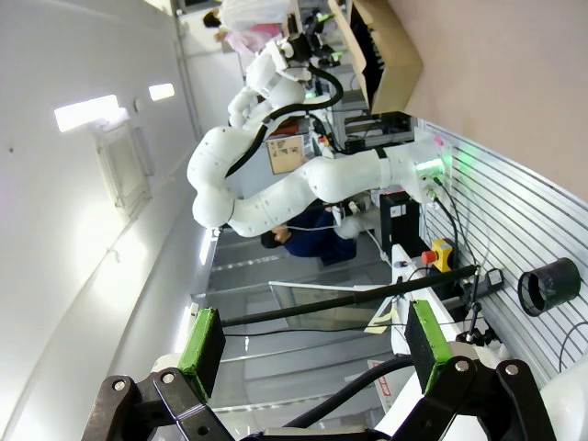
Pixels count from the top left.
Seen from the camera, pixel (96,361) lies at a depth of 1.94 m.
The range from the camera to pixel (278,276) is 4.43 m.
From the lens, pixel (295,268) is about 4.48 m away.
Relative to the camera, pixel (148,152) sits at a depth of 3.45 m.
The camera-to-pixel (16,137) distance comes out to 1.48 m.
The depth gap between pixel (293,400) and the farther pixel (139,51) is 0.89 m.
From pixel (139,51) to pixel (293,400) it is 4.31 m.
